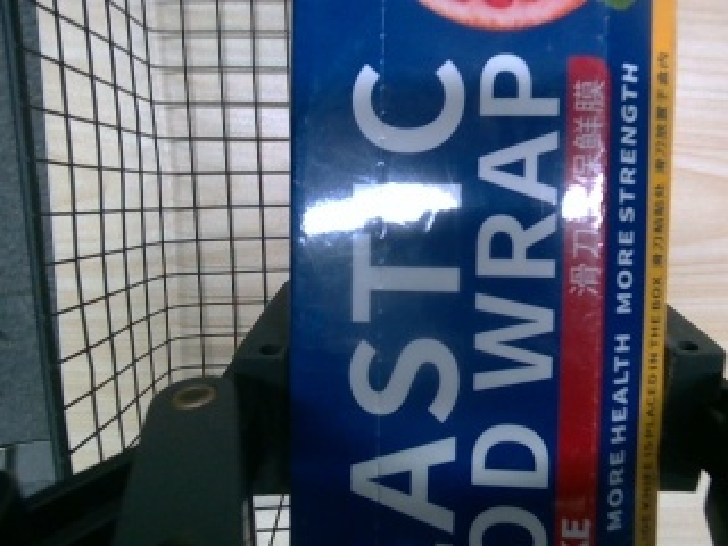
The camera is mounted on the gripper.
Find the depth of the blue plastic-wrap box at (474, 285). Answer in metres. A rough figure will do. approx. 0.07 m
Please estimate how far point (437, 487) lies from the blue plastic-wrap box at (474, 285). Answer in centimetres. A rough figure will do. approx. 3 cm
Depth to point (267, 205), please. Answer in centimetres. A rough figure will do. approx. 20 cm
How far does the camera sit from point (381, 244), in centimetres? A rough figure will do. approx. 7 cm
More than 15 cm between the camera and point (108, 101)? yep
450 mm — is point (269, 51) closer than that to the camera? yep
